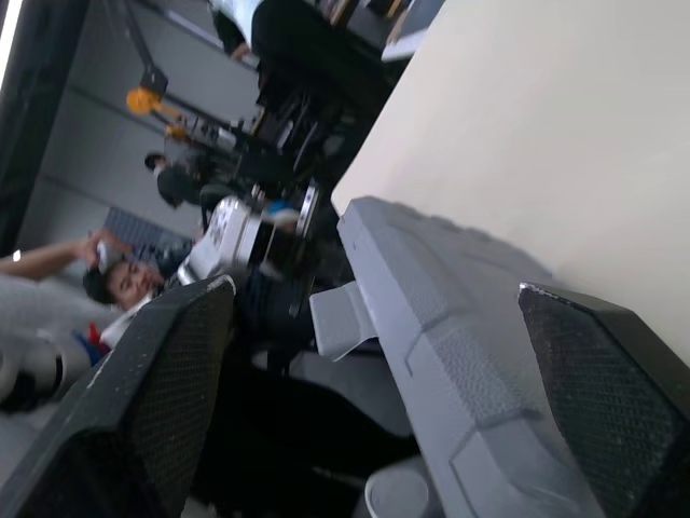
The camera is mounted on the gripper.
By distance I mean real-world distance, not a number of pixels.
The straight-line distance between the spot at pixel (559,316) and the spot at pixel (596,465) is 1.0 inches.
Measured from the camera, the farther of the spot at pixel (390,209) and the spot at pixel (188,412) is the spot at pixel (390,209).
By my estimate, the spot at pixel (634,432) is 2.5 inches from the camera.
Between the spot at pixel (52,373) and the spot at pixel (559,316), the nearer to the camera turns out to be the spot at pixel (559,316).
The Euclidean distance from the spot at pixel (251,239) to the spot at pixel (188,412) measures 11.4 inches.
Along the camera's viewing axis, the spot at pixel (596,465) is 2.8 inches out.
